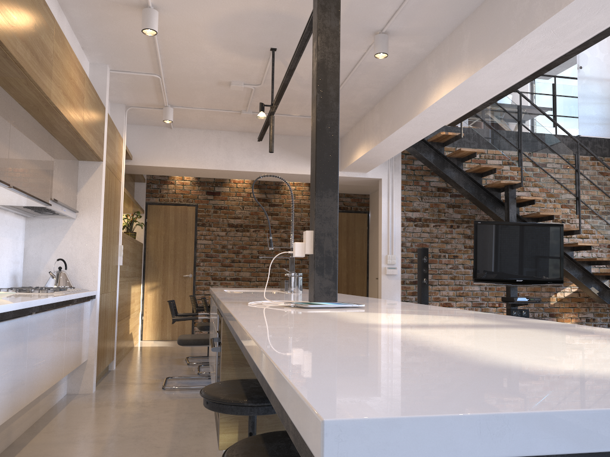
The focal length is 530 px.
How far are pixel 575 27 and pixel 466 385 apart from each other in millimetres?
3050

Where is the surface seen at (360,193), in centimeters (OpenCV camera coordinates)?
(93, -72, 887)

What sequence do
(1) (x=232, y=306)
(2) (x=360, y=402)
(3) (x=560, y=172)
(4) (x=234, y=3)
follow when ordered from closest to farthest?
1. (2) (x=360, y=402)
2. (1) (x=232, y=306)
3. (4) (x=234, y=3)
4. (3) (x=560, y=172)

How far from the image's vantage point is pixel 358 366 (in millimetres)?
634

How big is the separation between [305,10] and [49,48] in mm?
1693

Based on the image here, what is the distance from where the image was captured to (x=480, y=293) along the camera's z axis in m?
7.32

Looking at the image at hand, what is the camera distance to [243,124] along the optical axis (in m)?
6.49

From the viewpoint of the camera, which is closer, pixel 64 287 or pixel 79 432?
pixel 79 432

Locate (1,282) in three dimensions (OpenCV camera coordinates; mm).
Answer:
(-2278, 344, 3965)

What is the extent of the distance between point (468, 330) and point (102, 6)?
3590 millimetres

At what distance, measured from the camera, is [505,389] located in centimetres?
51

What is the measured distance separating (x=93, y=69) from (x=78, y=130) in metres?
1.27

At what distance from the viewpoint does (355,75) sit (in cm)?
486

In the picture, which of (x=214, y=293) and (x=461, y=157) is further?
(x=461, y=157)

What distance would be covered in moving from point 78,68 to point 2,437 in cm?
239

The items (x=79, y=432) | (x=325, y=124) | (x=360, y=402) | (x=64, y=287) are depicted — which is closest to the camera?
(x=360, y=402)

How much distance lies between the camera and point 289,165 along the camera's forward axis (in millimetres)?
6919

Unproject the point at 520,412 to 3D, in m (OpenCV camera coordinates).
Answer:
(0.17, 0.14, 0.42)

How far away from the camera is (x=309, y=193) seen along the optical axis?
8752 millimetres

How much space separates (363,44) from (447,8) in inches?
30.4

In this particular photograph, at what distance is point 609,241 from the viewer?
7782 millimetres

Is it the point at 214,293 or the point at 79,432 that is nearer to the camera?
the point at 214,293

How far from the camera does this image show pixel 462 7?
3.61 m
